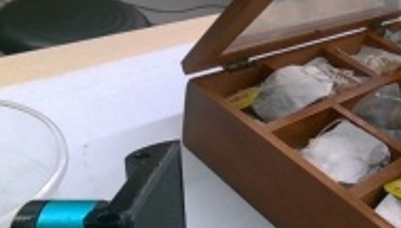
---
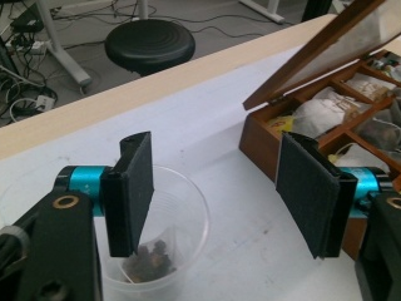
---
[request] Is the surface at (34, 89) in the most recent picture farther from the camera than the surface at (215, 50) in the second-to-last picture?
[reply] yes
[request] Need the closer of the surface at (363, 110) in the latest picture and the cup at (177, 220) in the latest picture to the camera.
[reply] the cup at (177, 220) in the latest picture
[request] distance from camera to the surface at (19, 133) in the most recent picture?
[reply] 321 mm
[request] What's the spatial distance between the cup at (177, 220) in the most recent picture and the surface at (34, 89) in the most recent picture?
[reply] 1477 mm
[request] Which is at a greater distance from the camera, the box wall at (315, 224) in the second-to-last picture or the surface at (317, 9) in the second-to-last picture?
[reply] the surface at (317, 9) in the second-to-last picture
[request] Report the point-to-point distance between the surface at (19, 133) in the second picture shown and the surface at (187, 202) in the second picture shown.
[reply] 271 mm
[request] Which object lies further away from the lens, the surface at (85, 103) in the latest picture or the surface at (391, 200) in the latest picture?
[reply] the surface at (85, 103) in the latest picture
